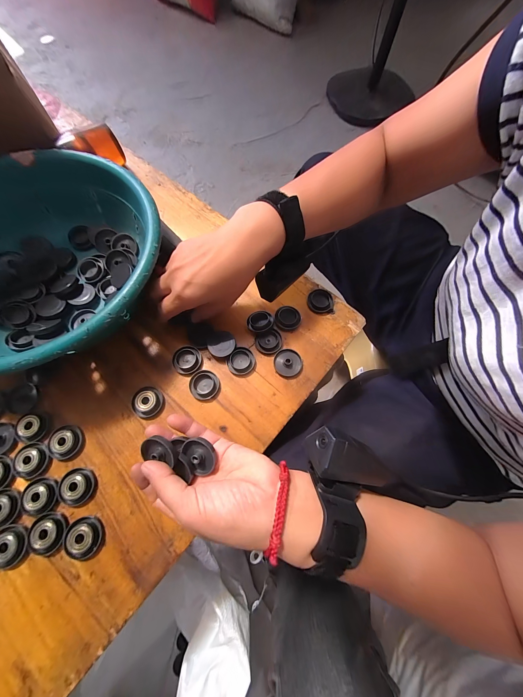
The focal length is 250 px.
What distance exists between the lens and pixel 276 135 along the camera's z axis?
1.239 m

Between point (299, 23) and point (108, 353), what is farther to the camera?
point (299, 23)

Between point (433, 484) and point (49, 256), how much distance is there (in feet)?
1.863

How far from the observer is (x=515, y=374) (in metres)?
0.200

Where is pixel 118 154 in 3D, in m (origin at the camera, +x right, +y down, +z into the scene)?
(-0.227, -0.306, 0.389)

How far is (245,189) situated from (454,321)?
3.675ft

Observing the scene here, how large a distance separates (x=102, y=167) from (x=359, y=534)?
0.440 m

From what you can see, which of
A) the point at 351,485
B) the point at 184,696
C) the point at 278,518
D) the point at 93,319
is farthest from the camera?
the point at 184,696

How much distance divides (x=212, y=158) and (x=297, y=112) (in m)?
0.569

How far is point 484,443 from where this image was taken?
31.5 centimetres

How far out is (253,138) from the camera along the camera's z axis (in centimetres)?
123.6

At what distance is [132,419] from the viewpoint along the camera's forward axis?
26.7cm

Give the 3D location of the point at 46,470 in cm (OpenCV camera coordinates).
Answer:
(-21.8, 12.4, 25.0)

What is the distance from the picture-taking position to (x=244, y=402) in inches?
10.84

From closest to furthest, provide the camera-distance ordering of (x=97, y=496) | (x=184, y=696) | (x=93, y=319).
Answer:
(x=93, y=319) < (x=97, y=496) < (x=184, y=696)

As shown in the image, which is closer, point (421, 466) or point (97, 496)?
point (97, 496)

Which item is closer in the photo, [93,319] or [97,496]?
[93,319]

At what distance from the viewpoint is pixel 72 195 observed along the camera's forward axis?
1.054ft

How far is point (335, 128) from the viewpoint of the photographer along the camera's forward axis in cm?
123.9

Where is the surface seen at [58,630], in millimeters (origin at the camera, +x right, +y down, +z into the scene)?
(-171, 238, 207)

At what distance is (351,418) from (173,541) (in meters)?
0.239

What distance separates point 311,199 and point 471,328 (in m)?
0.205

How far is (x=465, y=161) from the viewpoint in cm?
23.1
